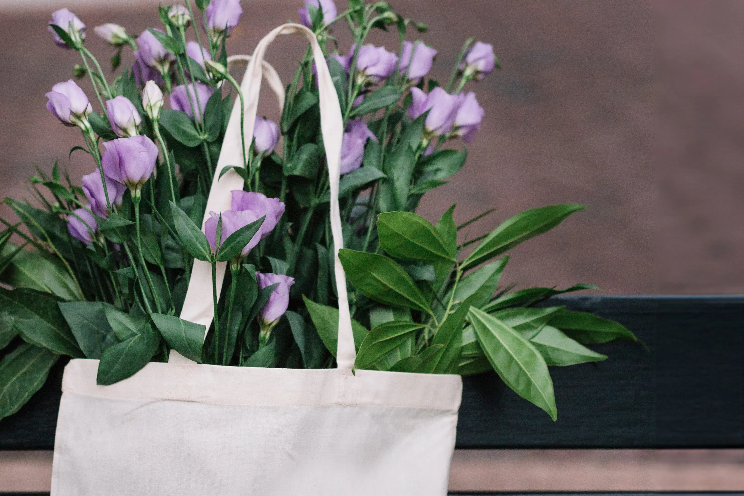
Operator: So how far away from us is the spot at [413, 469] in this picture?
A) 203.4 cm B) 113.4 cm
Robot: B
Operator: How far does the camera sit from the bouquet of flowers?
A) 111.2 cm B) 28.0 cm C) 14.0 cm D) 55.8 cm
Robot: A
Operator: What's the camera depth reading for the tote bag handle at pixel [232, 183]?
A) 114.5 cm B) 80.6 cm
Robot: A
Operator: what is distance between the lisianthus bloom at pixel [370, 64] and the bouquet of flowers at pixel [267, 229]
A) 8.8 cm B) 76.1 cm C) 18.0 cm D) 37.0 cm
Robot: C
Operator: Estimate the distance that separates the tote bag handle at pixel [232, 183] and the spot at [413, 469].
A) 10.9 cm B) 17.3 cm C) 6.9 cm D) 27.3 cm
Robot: D
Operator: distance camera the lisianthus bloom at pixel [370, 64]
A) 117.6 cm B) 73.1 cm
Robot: A
